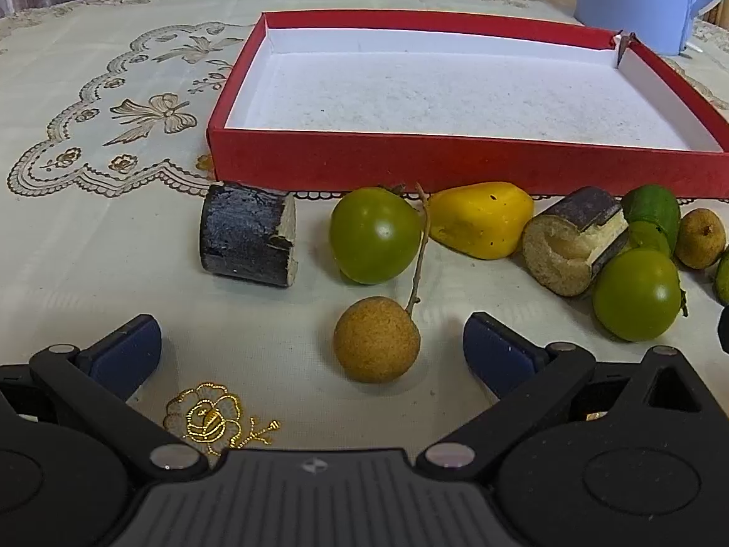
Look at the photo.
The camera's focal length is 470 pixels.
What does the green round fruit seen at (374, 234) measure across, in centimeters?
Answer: 3.3 centimeters
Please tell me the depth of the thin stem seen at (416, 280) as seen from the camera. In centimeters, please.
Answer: 17.3 centimeters
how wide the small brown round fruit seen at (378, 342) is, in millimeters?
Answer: 25 millimeters
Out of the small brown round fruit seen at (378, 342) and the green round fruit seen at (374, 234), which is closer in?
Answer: the small brown round fruit
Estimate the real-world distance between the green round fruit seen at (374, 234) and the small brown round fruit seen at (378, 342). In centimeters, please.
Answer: 4.3 centimeters
